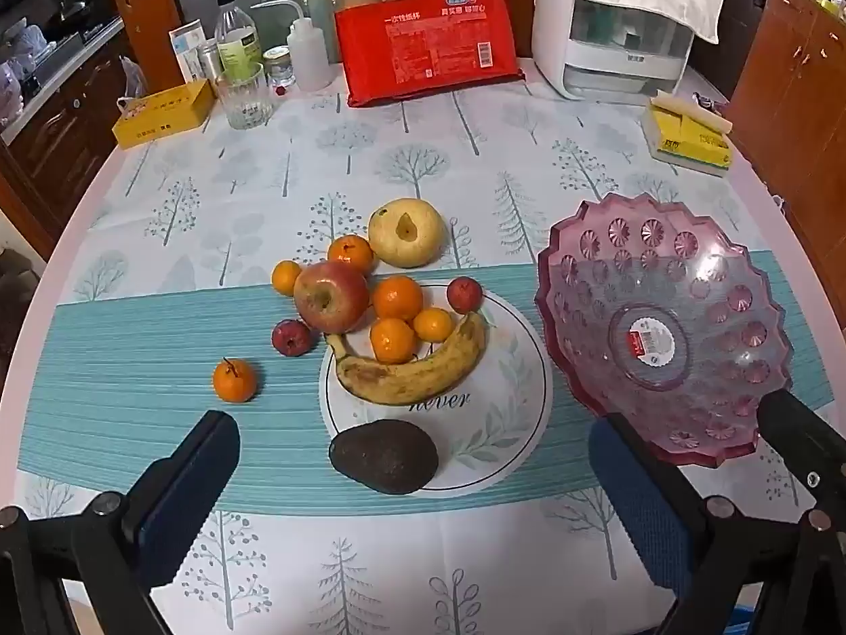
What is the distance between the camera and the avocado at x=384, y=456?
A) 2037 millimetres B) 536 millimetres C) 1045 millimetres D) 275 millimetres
D) 275 millimetres

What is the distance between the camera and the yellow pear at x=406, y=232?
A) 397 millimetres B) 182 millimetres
A) 397 millimetres

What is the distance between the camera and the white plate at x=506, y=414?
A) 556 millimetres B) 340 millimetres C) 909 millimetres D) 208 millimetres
B) 340 millimetres

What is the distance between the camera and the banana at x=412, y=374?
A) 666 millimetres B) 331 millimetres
B) 331 millimetres

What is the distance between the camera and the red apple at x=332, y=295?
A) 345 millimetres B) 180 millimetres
A) 345 millimetres

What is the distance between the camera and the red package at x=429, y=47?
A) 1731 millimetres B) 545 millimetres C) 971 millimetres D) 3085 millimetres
B) 545 millimetres

